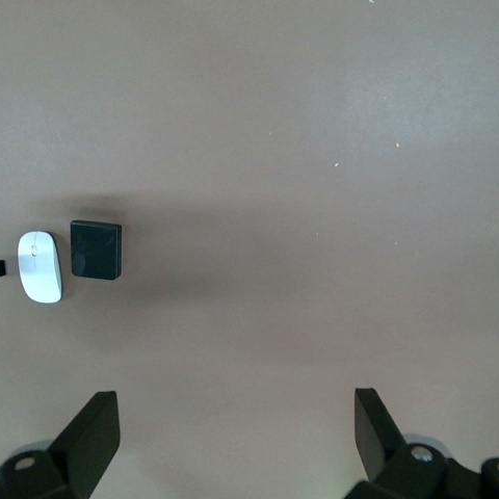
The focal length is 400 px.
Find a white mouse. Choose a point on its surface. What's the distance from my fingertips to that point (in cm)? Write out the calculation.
Where the fingertips would meet: pixel (237, 397), depth ≈ 16.4 cm
White mouse: pixel (37, 252), depth ≈ 59.2 cm
Forward = object depth - fingertip depth = 59.2 - 16.4 = 42.8 cm
Right of the fingertips ≈ -32.3 cm
Down from the fingertips ≈ -5.8 cm
Distance = √(forward² + right² + down²) = √(42.8² + (-32.3)² + (-5.8)²) = 53.9 cm
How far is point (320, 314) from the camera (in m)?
0.593
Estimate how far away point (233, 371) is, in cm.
62.9
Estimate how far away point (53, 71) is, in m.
0.548
